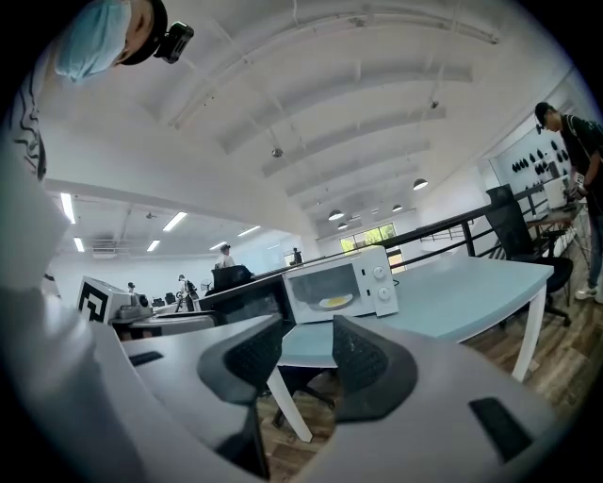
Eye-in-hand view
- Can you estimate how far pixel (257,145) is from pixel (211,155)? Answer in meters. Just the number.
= 1.00
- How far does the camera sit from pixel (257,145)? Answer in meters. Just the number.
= 2.67
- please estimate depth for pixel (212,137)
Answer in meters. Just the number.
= 2.08
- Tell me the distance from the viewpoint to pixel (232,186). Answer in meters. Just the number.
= 2.71
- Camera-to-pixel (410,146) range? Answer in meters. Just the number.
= 3.36
